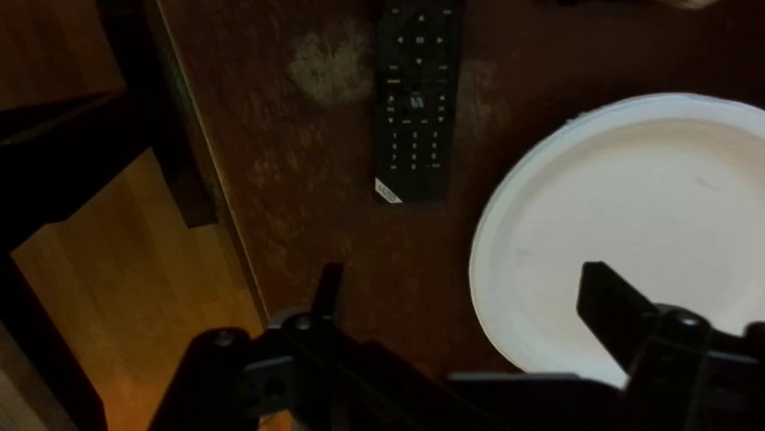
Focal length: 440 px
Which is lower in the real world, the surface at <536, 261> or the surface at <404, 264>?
surface at <404, 264>
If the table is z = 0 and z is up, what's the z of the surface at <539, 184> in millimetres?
23
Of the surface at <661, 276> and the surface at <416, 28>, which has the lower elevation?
surface at <416, 28>
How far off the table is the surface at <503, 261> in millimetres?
20
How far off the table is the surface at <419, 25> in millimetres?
16
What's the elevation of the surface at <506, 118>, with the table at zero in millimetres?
0
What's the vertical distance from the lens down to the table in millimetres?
308
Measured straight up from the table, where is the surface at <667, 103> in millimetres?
51
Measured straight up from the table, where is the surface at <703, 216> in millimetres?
47
